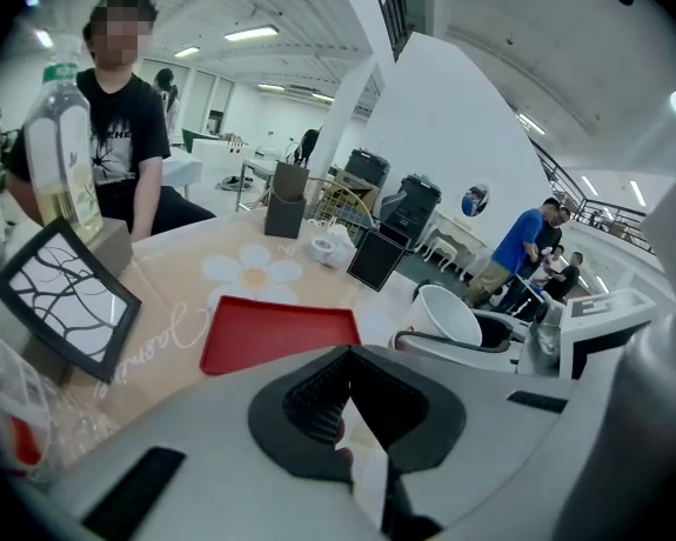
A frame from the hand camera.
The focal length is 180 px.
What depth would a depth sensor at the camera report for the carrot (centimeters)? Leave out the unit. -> not in view
Give me the range from the camera to the tray. Use centimeters. Leave out the unit. -> 22
